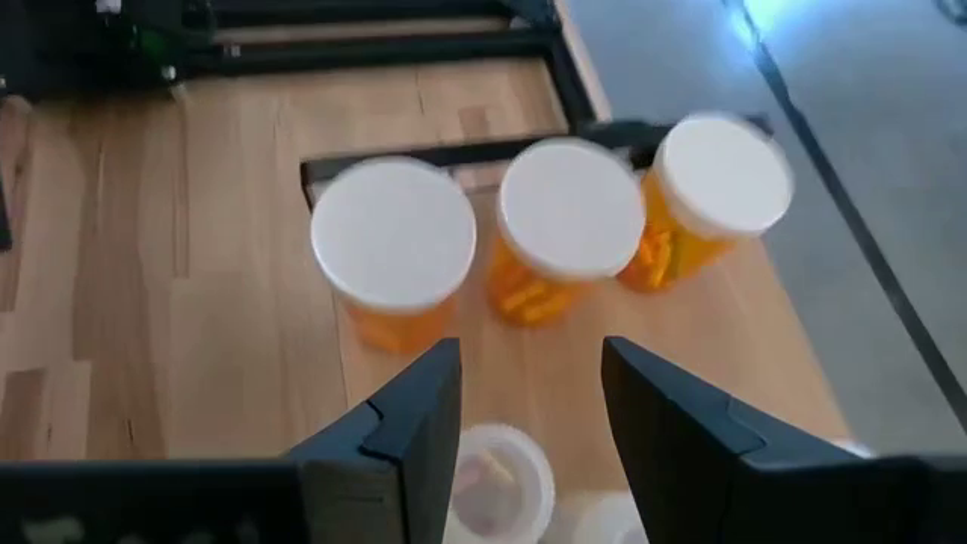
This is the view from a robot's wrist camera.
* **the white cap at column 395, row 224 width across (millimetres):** 43
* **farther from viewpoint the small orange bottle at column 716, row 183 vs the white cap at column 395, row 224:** small orange bottle
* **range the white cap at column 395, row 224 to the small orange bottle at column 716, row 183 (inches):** 4
